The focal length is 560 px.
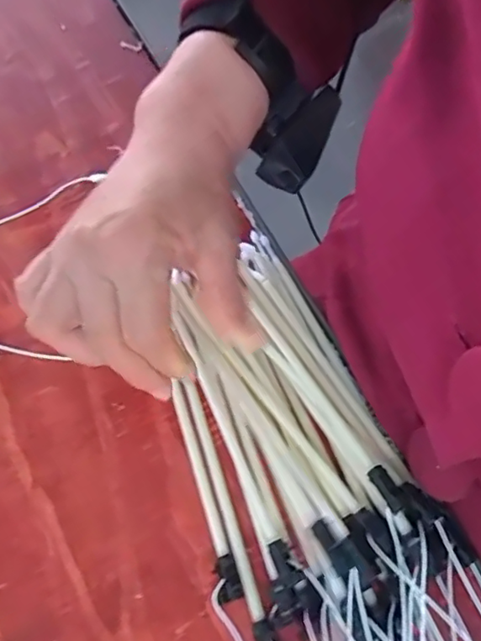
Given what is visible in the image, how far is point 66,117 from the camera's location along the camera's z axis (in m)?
0.449

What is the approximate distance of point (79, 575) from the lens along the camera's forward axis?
30.0 cm

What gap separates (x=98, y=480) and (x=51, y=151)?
0.247 meters

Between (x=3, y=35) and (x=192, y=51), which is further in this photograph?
(x=3, y=35)

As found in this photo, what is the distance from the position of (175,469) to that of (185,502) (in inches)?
0.79

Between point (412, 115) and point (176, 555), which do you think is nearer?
point (412, 115)

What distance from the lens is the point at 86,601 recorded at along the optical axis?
11.53 inches

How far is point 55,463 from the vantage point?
33.2 cm

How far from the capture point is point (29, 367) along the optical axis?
1.181ft

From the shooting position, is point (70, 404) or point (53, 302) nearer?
point (53, 302)

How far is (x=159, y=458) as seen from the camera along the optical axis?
324 mm

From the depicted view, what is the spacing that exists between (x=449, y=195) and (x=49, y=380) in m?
0.262

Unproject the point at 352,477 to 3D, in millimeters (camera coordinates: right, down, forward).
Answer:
(63, 87, 299)

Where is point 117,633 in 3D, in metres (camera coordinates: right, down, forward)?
(-0.062, 0.162, 0.285)

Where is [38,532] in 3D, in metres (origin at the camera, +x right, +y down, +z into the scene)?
(-0.110, 0.118, 0.314)

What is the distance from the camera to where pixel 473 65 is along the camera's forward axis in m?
0.174

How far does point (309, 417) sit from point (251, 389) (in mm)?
37

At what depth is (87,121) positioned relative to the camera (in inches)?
17.59

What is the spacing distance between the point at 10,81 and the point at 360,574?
44.1 cm

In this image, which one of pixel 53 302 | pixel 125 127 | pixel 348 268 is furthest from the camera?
pixel 125 127

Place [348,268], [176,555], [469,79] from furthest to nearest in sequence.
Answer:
[348,268]
[176,555]
[469,79]

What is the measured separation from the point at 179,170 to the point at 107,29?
29.5cm

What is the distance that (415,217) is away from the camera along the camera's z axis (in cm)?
21.8
